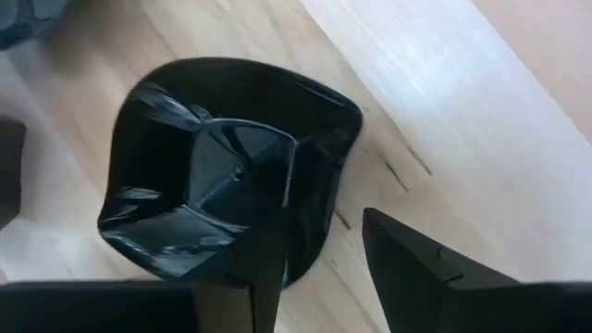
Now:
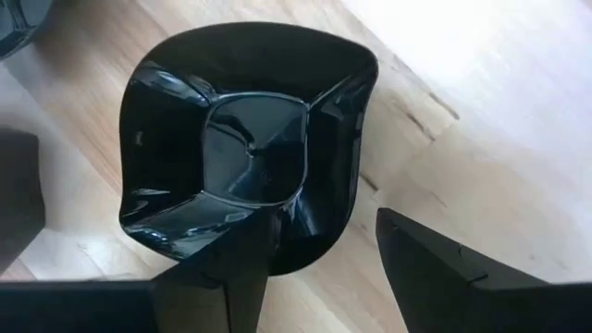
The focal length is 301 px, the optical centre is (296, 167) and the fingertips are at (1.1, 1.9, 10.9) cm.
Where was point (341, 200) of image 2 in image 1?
[315, 232]
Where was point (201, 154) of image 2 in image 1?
[188, 170]
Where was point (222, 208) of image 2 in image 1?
[201, 227]
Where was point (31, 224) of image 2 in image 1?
[6, 211]
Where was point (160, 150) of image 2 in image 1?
[148, 162]
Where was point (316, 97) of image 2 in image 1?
[304, 136]
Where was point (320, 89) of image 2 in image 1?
[309, 131]
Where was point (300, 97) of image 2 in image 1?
[289, 133]
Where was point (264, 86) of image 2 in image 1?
[257, 118]
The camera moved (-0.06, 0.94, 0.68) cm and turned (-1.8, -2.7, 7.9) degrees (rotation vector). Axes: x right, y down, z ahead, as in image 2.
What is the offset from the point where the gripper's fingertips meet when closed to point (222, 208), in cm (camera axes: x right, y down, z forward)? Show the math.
Same point in image 1: (201, 227)
Lens distortion: small
With the camera's turn undone = (201, 227) rotated by (1.8, 2.7, -7.9) degrees = (225, 228)
Shift in y = 228 - 208 = 20 px
Pixels from centre = 228 - 167 = 61 px
Depth = (focal length · move down - pixels from centre · move ahead) / shift = (301 · 0.94 - 61 · 0.68) / 20 = (282.94 - 41.48) / 20 = 241.46 / 20 = 12.1 cm
Right of the camera = (x - centre x) · depth / focal length = (222 - 296) · 12.1 / 301 = -3.0 cm
Down from the camera = (y - centre y) · depth / focal length = (208 - 167) · 12.1 / 301 = 1.6 cm
Offset = (right, down, depth) - fingertips = (-3.0, 1.6, 12.1) - (1.1, 1.9, 10.9) = (-4.1, -0.3, 1.2) cm
Would the fingertips close on that exact spot? maybe
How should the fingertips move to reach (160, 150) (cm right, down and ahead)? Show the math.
Same point in image 1: (148, 162)
Lens distortion: small
With the camera's turn undone = (148, 162) rotated by (1.8, 2.7, -7.9) degrees = (165, 172)
Shift in y = 172 - 150 = 22 px
Pixels from centre = 172 - 167 = 5 px
Depth = (focal length · move down - pixels from centre · move ahead) / shift = (301 · 0.94 - 5 · 0.68) / 22 = (282.94 - 3.4) / 22 = 279.54 / 22 = 12.7 cm
Right of the camera = (x - centre x) · depth / focal length = (160 - 296) · 12.7 / 301 = -5.7 cm
Down from the camera = (y - centre y) · depth / focal length = (150 - 167) · 12.7 / 301 = -0.7 cm
Offset = (right, down, depth) - fingertips = (-5.7, -0.7, 12.7) - (1.1, 1.9, 10.9) = (-6.8, -2.6, 1.8) cm
Would the fingertips close on that exact spot? no
